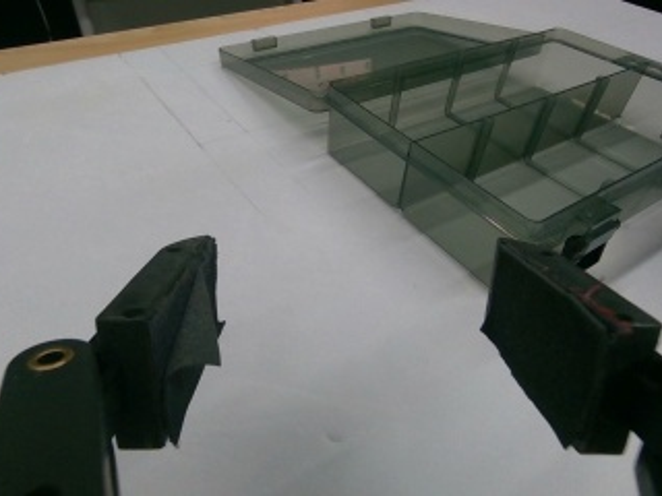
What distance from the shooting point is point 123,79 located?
0.310m

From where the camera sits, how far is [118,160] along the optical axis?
9.43 inches

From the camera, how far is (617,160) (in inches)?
10.77

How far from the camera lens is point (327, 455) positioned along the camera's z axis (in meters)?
0.137

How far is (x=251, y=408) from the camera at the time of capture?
14.6cm

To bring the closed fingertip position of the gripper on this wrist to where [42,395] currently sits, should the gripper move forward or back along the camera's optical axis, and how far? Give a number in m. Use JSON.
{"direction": "back", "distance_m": 0.057}

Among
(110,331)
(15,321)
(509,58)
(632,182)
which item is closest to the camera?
(110,331)

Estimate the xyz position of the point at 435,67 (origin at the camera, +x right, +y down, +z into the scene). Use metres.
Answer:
(0.061, -0.107, 0.267)

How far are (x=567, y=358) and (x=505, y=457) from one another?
3.26 inches

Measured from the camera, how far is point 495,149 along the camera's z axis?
241mm

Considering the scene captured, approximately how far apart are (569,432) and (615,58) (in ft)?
0.992

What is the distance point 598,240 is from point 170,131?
0.749 ft

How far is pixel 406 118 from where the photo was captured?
28.4 centimetres

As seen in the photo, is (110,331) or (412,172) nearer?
(110,331)

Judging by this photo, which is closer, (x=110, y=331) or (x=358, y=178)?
(x=110, y=331)

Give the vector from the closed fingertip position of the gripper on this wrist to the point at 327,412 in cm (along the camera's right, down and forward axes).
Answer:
(-0.5, 4.6, 3.3)

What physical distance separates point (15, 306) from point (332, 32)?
0.330 m

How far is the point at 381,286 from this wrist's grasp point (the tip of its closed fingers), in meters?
0.078

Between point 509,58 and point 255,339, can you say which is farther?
point 509,58

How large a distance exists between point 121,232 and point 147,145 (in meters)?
0.074

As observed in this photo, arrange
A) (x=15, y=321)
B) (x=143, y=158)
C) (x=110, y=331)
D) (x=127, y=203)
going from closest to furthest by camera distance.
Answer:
(x=110, y=331)
(x=15, y=321)
(x=127, y=203)
(x=143, y=158)

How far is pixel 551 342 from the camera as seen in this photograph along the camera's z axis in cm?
7.9

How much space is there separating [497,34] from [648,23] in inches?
7.95

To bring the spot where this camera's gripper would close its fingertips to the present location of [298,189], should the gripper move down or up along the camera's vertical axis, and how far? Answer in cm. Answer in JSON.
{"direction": "up", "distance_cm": 3.8}

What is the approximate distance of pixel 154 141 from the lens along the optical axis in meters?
0.255

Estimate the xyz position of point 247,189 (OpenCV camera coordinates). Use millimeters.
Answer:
(-43, -30, 229)

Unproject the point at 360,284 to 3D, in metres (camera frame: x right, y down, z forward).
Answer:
(0.012, 0.015, 0.189)
